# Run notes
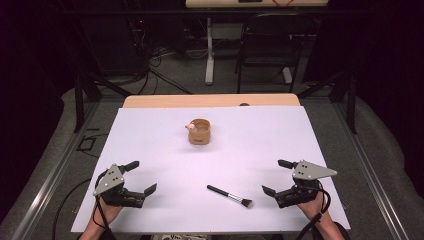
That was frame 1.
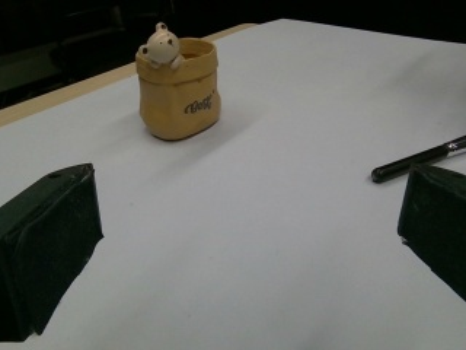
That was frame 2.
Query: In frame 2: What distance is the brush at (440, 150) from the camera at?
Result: approx. 27.0 cm
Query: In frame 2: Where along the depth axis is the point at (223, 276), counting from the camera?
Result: approx. 19.0 cm
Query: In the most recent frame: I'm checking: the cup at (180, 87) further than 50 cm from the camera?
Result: no
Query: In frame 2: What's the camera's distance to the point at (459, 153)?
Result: approx. 28.4 cm
